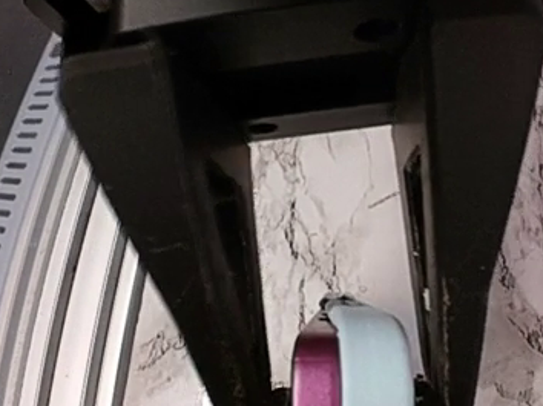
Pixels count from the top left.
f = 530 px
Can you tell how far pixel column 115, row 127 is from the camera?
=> roughly 81 millimeters
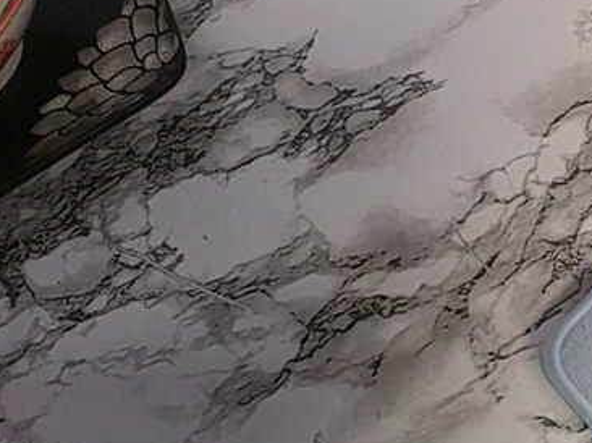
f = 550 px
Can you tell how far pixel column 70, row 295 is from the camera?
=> roughly 198 millimeters
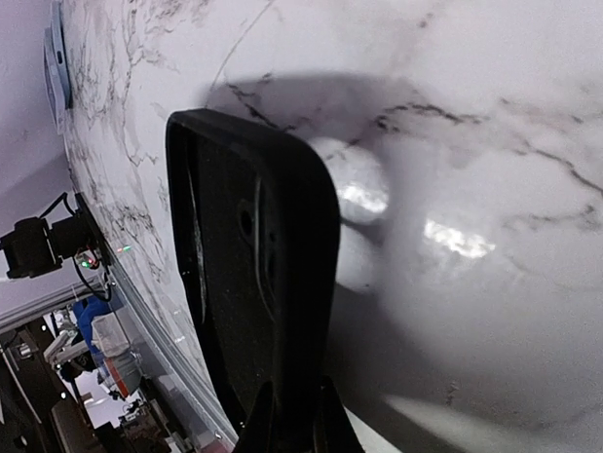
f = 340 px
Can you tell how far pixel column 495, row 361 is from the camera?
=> roughly 52 millimeters
